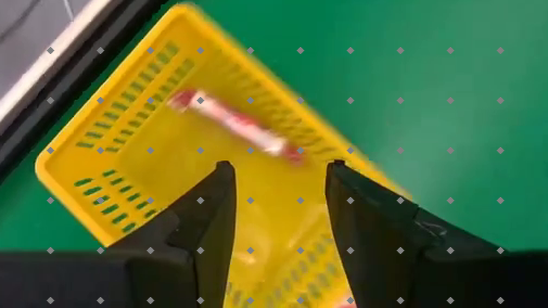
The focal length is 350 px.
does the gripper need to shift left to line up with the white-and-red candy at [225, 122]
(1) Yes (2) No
(1) Yes
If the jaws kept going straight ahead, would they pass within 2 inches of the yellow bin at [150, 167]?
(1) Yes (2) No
(2) No
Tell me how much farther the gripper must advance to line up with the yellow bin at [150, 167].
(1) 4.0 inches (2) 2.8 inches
(1) 4.0 inches
